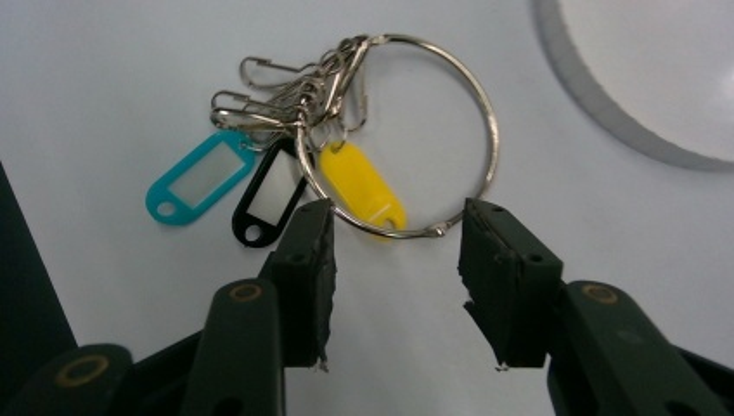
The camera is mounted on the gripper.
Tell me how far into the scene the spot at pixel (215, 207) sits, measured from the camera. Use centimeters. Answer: ~15.9 cm.
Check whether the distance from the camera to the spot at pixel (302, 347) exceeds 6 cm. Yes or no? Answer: Yes.
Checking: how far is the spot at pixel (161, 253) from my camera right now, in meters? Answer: ~0.155 m.
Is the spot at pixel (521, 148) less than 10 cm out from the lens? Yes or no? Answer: No.
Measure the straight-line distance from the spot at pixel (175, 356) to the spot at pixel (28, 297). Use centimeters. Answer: ~13.5 cm.
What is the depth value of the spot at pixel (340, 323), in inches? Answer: ~6.2 in.
